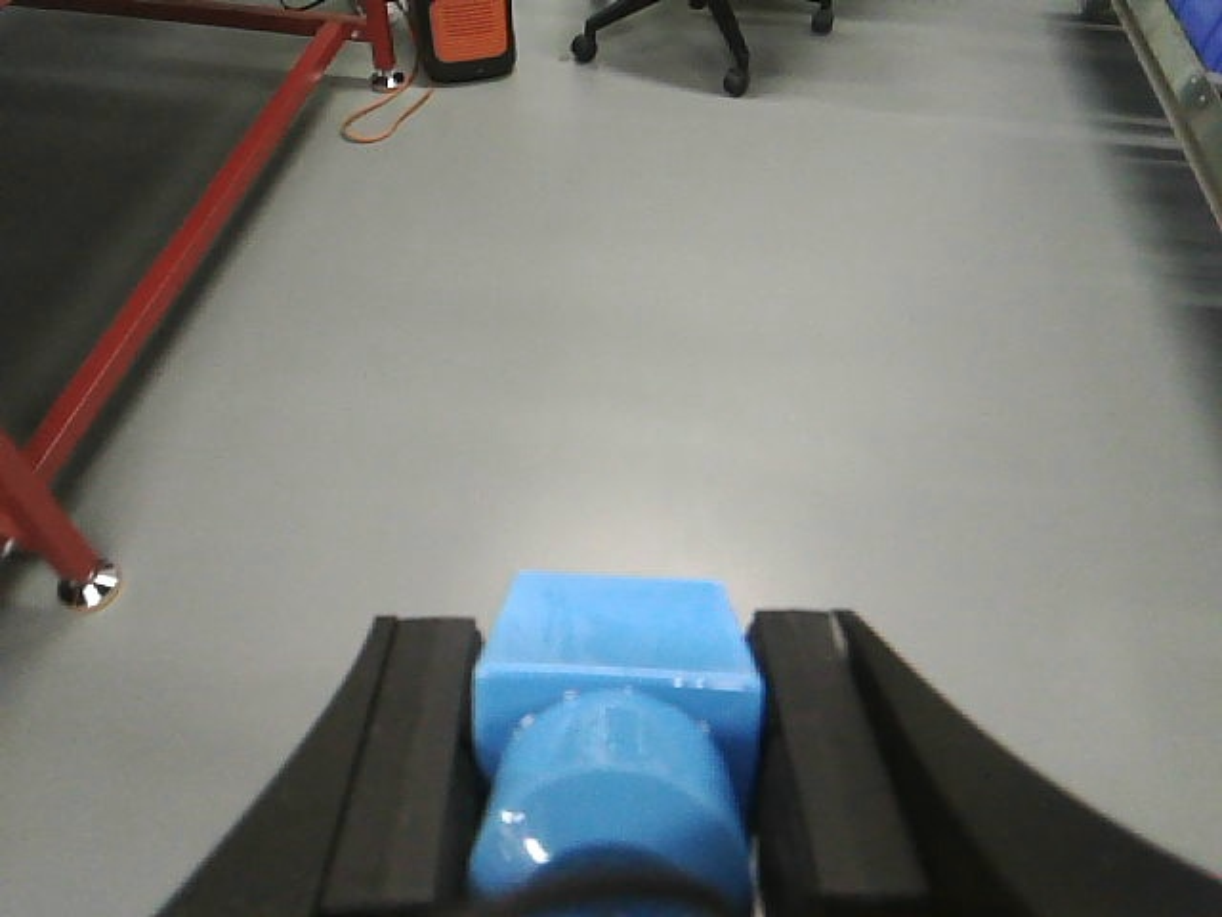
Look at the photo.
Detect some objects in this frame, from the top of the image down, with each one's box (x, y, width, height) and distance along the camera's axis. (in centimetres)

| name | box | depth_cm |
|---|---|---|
| orange and black device | [409, 0, 107, 82] | 210.1 |
| red metal frame | [0, 0, 395, 581] | 115.0 |
| metal shelf | [1113, 0, 109, 225] | 163.1 |

